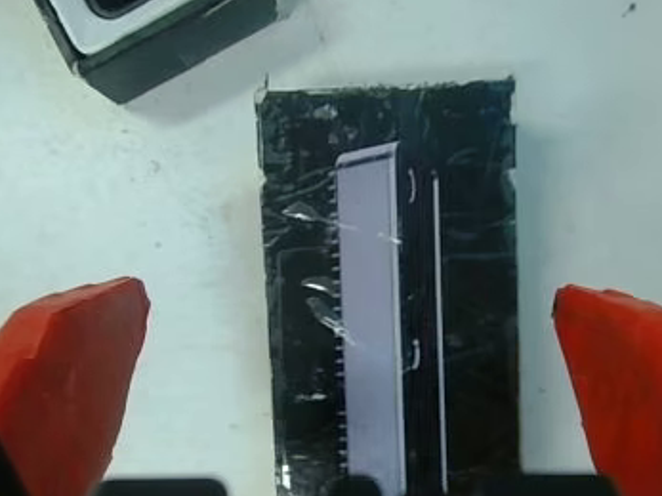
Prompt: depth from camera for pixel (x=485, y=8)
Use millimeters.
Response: around 154 millimeters

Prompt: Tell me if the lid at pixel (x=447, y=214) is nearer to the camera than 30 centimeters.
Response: yes

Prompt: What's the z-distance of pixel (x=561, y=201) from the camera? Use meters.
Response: around 0.148 meters

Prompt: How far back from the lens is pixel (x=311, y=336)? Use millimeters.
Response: around 127 millimeters

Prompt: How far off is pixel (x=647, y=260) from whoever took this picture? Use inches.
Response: around 5.7 inches

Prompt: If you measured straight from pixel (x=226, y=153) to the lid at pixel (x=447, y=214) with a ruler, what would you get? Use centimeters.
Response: around 6.4 centimeters

